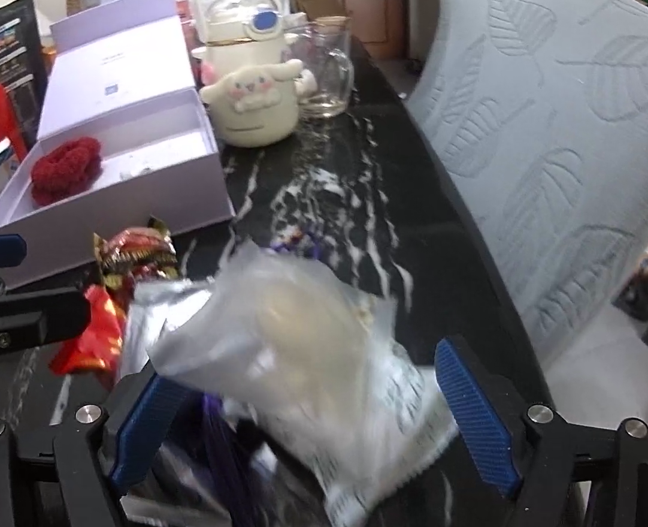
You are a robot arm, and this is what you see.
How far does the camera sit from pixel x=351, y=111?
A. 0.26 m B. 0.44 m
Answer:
B. 0.44 m
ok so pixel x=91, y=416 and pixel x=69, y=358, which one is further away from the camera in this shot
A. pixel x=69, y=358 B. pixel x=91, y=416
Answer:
A. pixel x=69, y=358
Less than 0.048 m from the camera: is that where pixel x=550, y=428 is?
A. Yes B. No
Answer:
B. No
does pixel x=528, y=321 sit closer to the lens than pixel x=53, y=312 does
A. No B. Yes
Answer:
A. No
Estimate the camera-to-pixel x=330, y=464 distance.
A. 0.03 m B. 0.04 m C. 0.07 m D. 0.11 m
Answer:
D. 0.11 m
